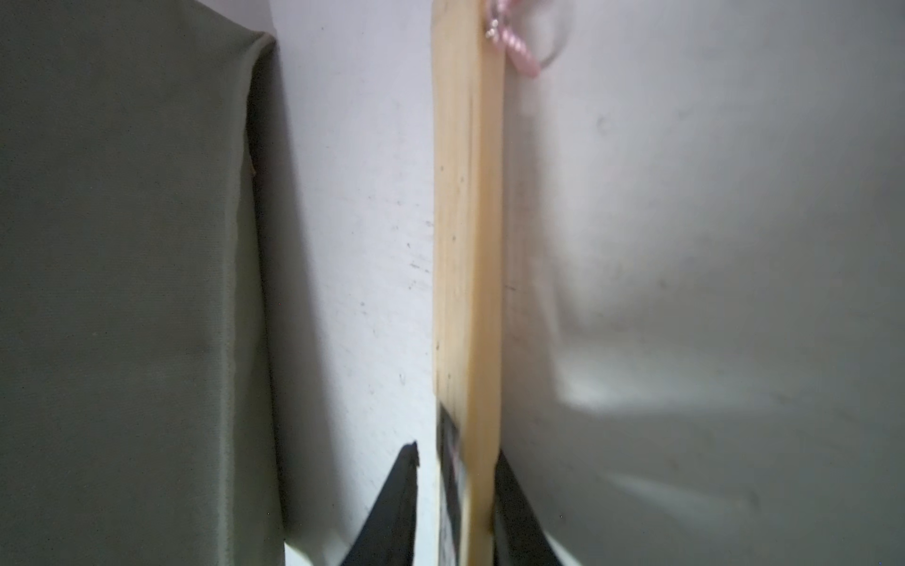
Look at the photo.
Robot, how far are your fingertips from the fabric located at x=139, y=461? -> Approx. 12.6 centimeters
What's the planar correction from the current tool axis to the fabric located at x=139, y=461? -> 12.2 centimeters left / 2.6 centimeters down
